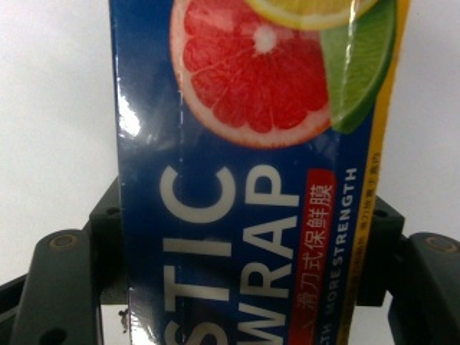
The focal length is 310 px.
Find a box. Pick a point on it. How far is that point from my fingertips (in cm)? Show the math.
Where the fingertips would meet: pixel (224, 190), depth: about 11.2 cm
Box: pixel (255, 178), depth: about 5.5 cm
Forward = object depth - fingertip depth = 5.5 - 11.2 = -5.7 cm
Right of the fingertips: about 0.1 cm
Down from the fingertips: about -0.5 cm
Total distance = sqrt(forward^2 + right^2 + down^2) = sqrt((-5.7)^2 + 0.1^2 + (-0.5)^2) = 5.7 cm
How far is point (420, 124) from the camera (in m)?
0.112
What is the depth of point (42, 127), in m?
0.115
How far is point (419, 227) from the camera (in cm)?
12.4
